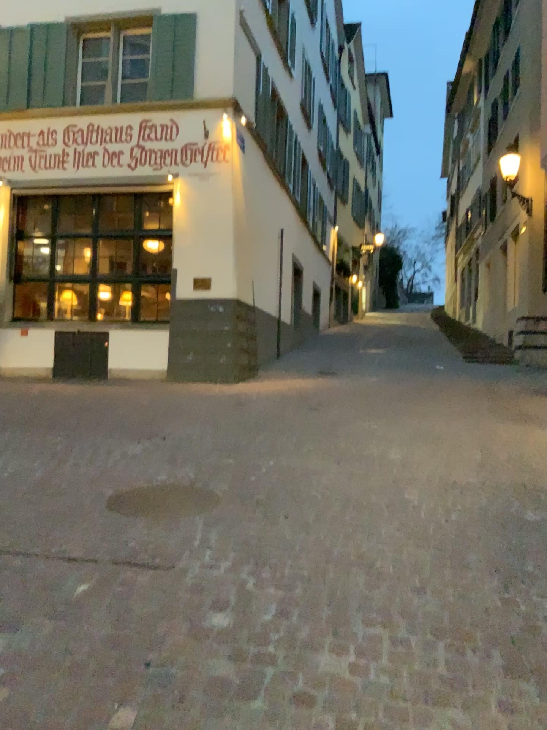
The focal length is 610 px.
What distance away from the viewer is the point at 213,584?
2723mm

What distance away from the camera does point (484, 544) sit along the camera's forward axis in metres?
3.33

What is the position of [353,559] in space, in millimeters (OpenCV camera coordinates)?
(408, 1017, 3053)

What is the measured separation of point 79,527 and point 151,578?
2.61 feet

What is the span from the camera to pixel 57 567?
9.30ft

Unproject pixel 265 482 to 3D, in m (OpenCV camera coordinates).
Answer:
(-0.05, 0.89, 4.32)

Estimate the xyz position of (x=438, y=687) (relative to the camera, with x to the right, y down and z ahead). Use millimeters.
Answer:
(565, 1120, 2055)

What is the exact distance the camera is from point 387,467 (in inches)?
192

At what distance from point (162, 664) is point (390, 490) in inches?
98.2

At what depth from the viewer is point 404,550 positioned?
319 centimetres

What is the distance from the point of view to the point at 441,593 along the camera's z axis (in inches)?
107

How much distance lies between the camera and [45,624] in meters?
2.35

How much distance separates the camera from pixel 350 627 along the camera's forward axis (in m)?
2.39

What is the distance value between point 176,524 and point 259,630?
121 centimetres

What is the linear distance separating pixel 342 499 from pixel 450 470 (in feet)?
4.45

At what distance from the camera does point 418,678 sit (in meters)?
2.09
